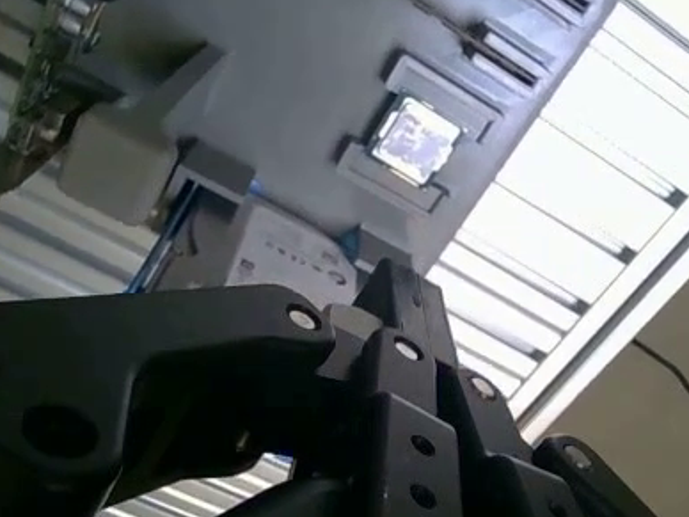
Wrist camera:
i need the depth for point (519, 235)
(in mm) 381 mm, roughly.
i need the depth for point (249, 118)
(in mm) 351 mm, roughly.
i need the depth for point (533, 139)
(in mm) 357 mm, roughly.
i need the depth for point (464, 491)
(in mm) 101 mm, roughly.
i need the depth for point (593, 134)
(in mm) 356 mm, roughly.
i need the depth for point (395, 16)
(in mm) 326 mm, roughly.
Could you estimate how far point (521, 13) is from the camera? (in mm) The camera is 322 mm from point (521, 13).
